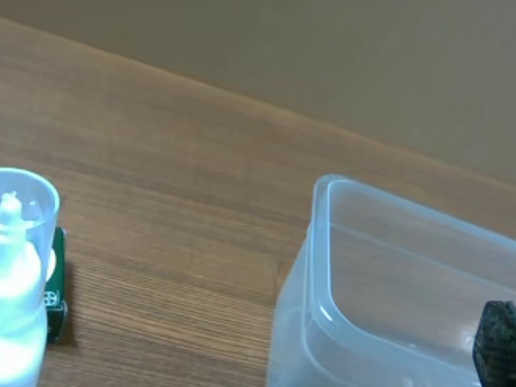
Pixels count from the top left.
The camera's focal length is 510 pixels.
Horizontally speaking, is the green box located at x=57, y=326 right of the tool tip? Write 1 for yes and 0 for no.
0

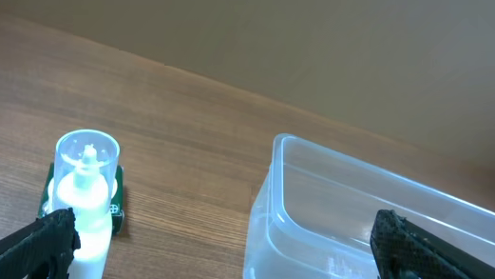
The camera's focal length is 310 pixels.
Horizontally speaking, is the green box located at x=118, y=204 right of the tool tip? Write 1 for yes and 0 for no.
0

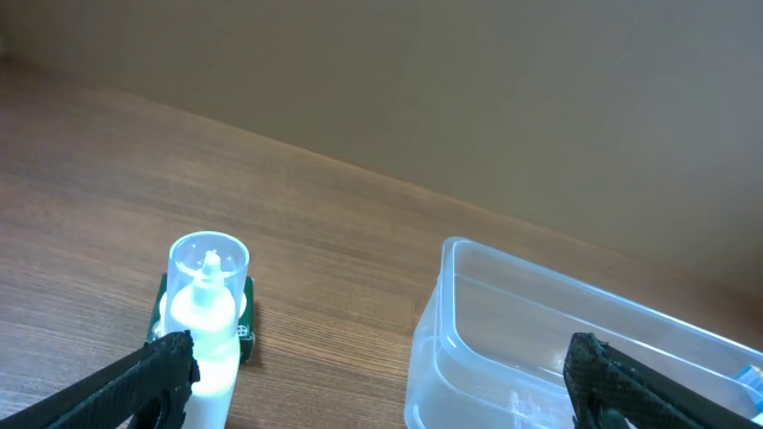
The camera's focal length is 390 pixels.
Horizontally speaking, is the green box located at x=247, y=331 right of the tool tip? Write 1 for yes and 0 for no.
0

